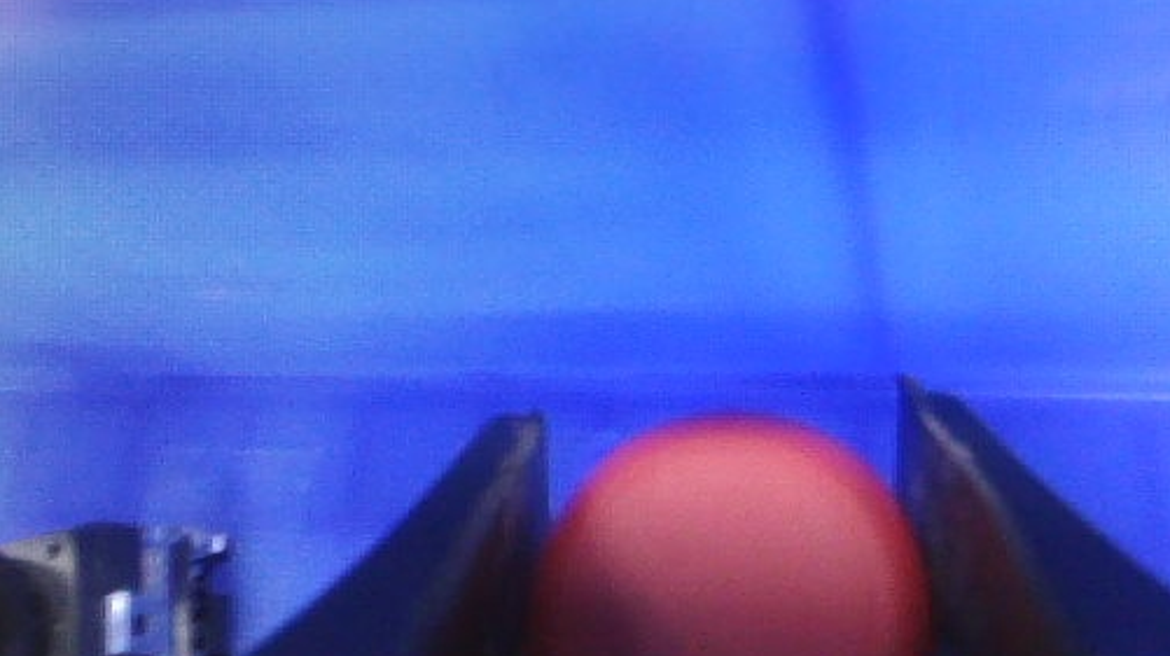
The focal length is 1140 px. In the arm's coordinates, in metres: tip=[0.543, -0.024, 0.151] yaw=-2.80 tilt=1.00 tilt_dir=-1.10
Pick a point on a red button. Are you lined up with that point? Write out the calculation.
Red button: pixel (734, 589)
Going straight down, the gripper lands at: (723, 490)
Gap right in the image ≈ 0.004 m
Gap up in the image ≈ -0.015 m
Image right, in the arm's axes = (cos(yaw), sin(yaw)) = (cos(-2.80), sin(-2.80)) = (-0.942, -0.335)
Image up, in the arm's axes = (-sin(yaw), cos(yaw)) = (0.335, -0.942)
Move = gap right * image right + gap up * image up = 0.004 * (-0.942, -0.335) + (-0.015) * (0.335, -0.942) = (-0.009, 0.013) m
New position = tip + move = (0.543, -0.024) + (-0.009, 0.013) = (0.534, -0.011) m
Length of the move = sqrt((-0.009)^2 + 0.013^2) = 0.016 m
Lined up (within 0.02 m)? 0.016 < 0.02, so yes
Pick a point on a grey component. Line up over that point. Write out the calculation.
Grey component: pixel (75, 622)
Going straight down, the gripper lands at: (723, 490)
Gap right in the image ≈ -0.089 m
Gap up in the image ≈ 0.000 m
Image right, in the arm's axes = (cos(yaw), sin(yaw)) = (cos(-2.80), sin(-2.80)) = (-0.942, -0.335)
Image up, in the arm's axes = (-sin(yaw), cos(yaw)) = (0.335, -0.942)
Move = gap right * image right + gap up * image up = -0.089 * (-0.942, -0.335) + 0.000 * (0.335, -0.942) = (0.084, 0.030) m
New position = tip + move = (0.543, -0.024) + (0.084, 0.030) = (0.627, 0.006) m
Length of the move = sqrt(0.084^2 + 0.030^2) = 0.089 m
Lined up already (within 0.02 m)? 0.089 >= 0.02, so no
